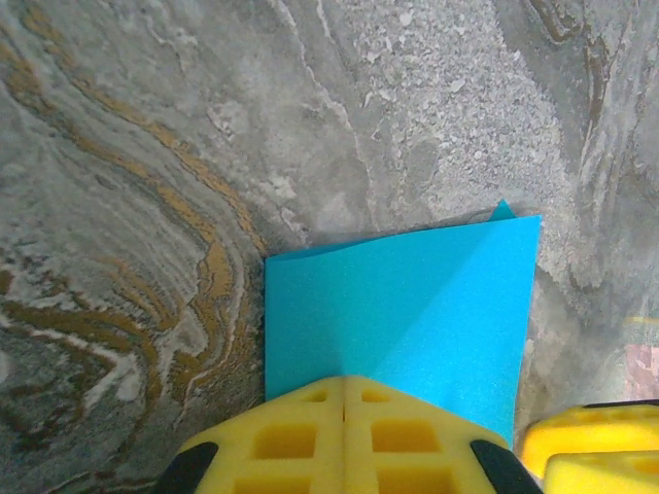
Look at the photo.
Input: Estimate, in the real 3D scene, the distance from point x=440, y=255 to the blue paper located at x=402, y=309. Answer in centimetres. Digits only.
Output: 1.8
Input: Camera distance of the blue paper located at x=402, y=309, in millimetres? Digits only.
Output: 100
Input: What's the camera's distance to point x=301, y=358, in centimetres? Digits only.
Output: 8.4
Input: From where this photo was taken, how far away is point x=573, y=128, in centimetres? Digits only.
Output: 14.6
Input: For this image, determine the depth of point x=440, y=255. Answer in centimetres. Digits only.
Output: 10.7
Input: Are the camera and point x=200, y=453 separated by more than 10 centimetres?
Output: no
